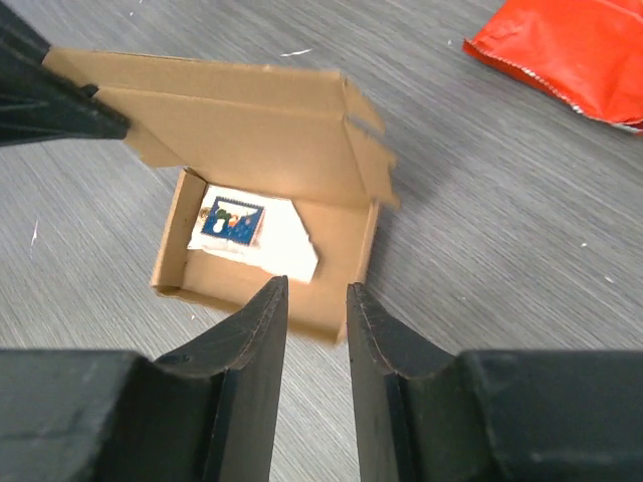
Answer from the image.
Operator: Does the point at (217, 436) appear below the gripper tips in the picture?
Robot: yes
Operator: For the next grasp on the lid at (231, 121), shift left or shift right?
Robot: left
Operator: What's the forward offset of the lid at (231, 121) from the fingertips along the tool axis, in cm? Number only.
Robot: 7.6
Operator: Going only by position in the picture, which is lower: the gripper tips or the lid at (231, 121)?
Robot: the gripper tips
